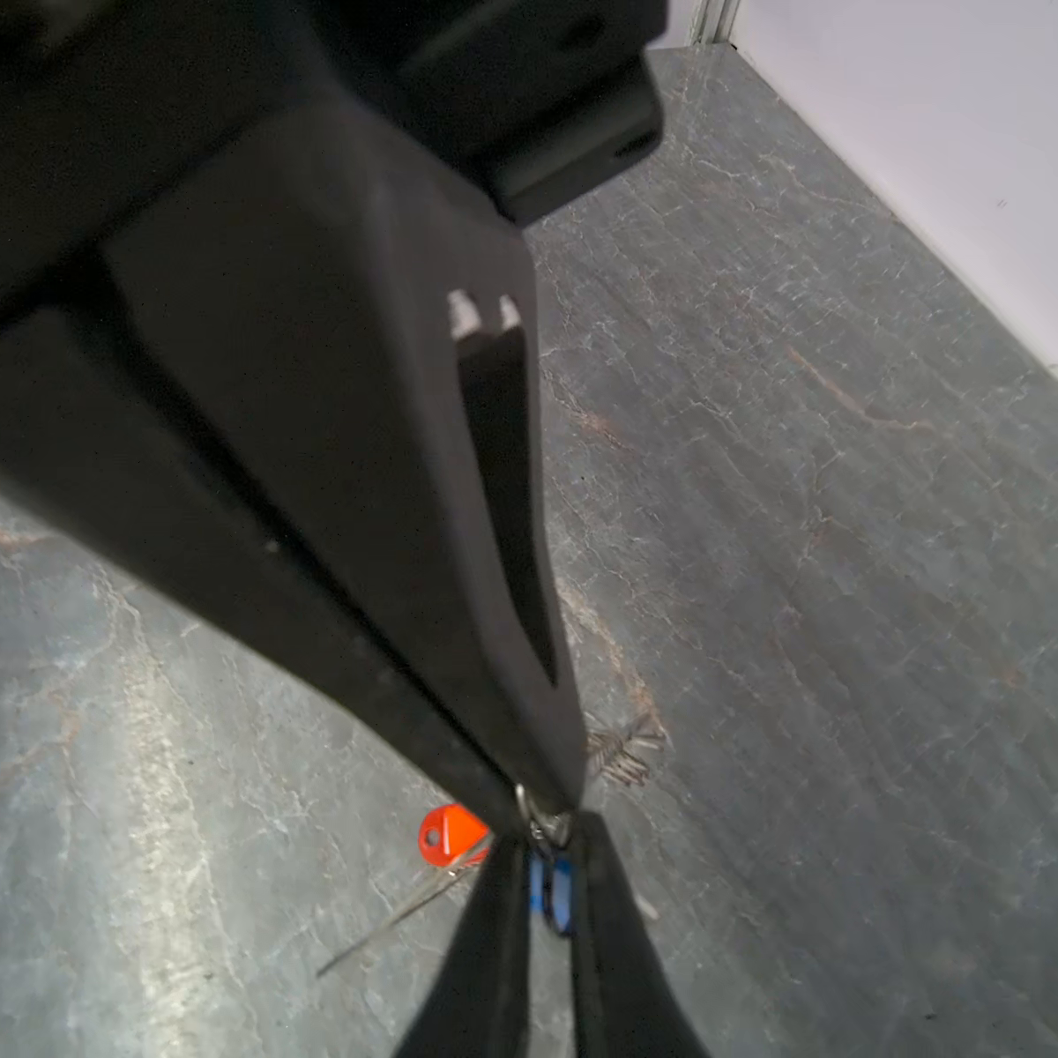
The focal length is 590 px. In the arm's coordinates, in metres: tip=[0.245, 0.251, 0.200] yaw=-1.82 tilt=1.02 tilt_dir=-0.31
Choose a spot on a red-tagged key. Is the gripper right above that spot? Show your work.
Red-tagged key: at (451, 836)
Where the gripper would land: (492, 879)
Error right in the image ~ -0.018 m
Error up in the image ~ 0.015 m
Image right, in the arm's axes = (cos(yaw), sin(yaw)) = (cos(-1.82), sin(-1.82)) = (-0.247, -0.969)
Image up, in the arm's axes = (-sin(yaw), cos(yaw)) = (0.969, -0.247)
Move = error right * image right + error up * image up = -0.018 * (-0.247, -0.969) + 0.015 * (0.969, -0.247) = (0.019, 0.014) m
Goal = tip + move = (0.245, 0.251) + (0.019, 0.014) = (0.264, 0.265) m
Length of the move = sqrt(0.019**2 + 0.014**2) = 0.024 m
Lined up (within 0.02 m)? 0.024 >= 0.02, so no
